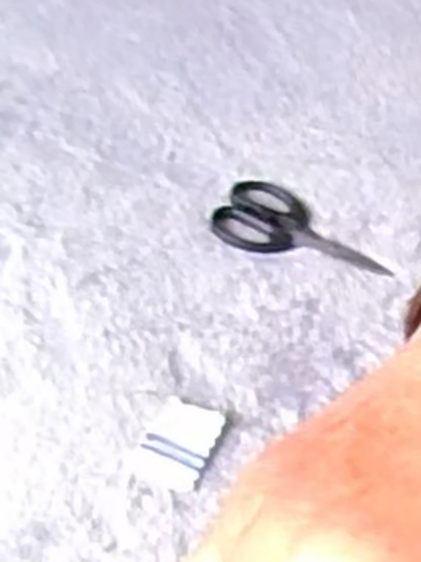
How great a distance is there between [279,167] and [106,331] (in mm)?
196

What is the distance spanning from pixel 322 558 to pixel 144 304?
0.42 m

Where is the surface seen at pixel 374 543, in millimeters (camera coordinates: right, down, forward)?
(32, 51, 207)

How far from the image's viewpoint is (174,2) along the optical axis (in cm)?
86.8

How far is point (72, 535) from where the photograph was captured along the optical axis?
1.674 ft

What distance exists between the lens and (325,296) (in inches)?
25.30

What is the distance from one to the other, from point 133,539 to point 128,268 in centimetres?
18.7

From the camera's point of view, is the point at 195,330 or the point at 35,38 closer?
the point at 195,330

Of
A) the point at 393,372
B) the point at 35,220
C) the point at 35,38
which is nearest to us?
the point at 393,372

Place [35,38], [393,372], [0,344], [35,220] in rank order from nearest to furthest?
1. [393,372]
2. [0,344]
3. [35,220]
4. [35,38]

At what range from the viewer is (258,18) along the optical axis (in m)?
0.85

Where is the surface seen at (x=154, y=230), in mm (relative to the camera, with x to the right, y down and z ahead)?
(-36, -33, 675)

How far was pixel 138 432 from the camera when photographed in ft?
1.82

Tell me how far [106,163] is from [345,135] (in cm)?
17.3

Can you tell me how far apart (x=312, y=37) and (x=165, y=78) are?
12.8 centimetres

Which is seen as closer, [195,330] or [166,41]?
[195,330]

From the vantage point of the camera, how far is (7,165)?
2.311 feet

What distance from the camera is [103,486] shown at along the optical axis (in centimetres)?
53.0

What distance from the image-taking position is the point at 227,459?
555mm

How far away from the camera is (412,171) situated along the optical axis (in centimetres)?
72.8

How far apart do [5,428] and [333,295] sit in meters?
0.22

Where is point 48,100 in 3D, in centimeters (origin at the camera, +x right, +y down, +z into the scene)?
(-11.8, -13.2, 76.3)
